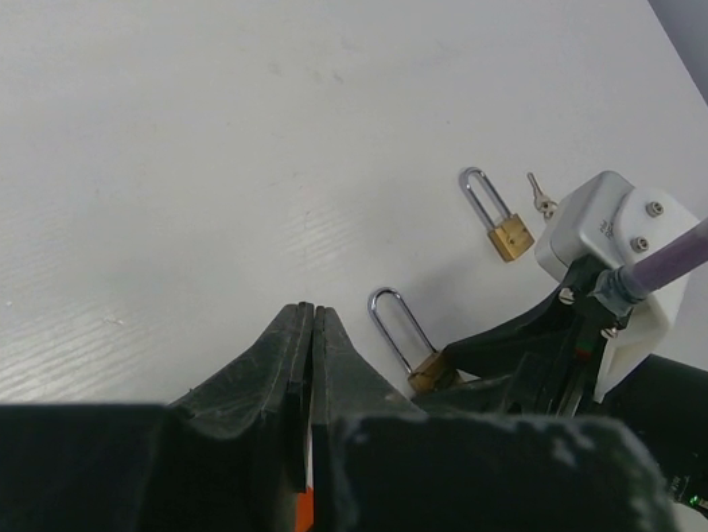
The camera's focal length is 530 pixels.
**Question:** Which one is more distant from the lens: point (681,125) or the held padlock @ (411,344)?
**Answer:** point (681,125)

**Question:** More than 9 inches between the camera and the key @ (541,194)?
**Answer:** yes

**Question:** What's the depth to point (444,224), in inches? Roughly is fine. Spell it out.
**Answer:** fifteen inches

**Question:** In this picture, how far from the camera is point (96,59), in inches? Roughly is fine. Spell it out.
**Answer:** eleven inches

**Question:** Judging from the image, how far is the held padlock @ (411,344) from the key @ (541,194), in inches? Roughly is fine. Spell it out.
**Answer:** seven inches

